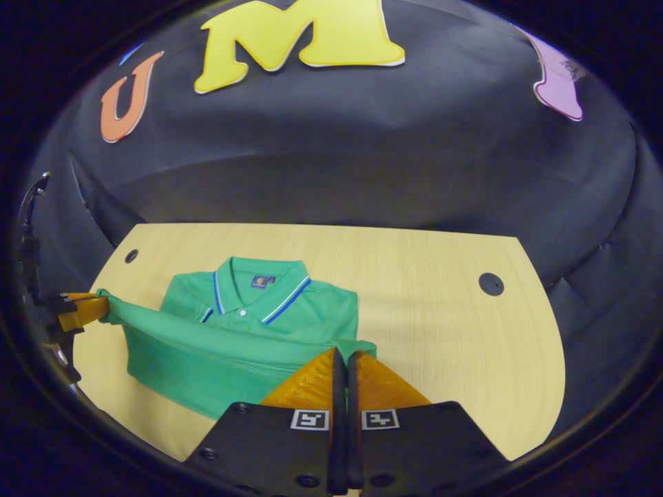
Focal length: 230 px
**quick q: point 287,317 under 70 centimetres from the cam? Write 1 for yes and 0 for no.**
1

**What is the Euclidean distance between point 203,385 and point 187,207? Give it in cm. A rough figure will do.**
45 centimetres.

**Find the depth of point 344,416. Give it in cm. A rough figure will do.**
7 centimetres.

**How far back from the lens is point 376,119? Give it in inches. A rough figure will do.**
11 inches.

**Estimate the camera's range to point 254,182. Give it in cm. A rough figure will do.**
39 centimetres.

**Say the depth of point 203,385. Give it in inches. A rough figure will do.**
8 inches.

